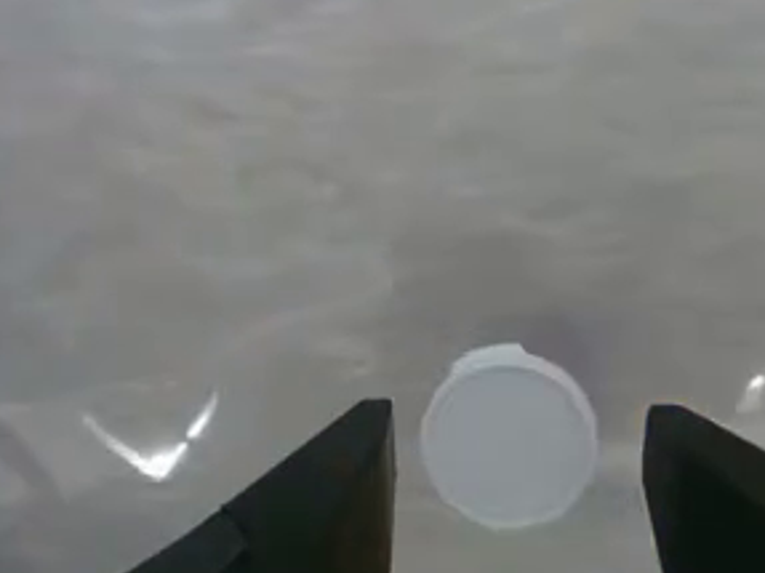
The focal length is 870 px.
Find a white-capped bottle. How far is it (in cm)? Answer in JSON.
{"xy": [505, 435], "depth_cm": 13.7}
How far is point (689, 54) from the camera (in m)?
0.184
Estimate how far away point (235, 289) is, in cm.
20.5
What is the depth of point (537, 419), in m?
0.137
